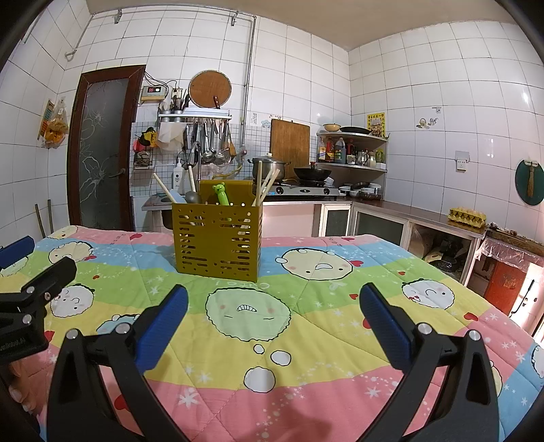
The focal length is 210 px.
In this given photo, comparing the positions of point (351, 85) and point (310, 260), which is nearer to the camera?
point (310, 260)

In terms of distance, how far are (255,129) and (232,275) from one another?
168.1 cm

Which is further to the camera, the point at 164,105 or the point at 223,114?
the point at 223,114

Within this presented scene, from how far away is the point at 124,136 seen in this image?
49.56 inches

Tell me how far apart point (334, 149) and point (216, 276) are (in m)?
2.04

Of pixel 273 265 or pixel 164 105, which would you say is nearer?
pixel 273 265

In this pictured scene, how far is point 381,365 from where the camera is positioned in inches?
6.31

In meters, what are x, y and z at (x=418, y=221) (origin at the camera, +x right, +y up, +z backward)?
(0.968, 0.012, -1.145)

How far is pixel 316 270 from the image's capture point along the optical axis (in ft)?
1.26

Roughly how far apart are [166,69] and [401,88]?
225.0cm

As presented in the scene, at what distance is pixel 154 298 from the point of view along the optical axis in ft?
0.86

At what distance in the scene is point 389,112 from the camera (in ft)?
5.69

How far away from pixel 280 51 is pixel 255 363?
7.915 ft

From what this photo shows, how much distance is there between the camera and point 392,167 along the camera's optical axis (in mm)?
1835

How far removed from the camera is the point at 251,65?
60.67 inches

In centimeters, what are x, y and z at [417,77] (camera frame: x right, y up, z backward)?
(143.4, 144.2, -131.0)

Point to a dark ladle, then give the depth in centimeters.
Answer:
(193,196), 37.9 centimeters

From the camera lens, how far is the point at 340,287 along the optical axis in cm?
32.0
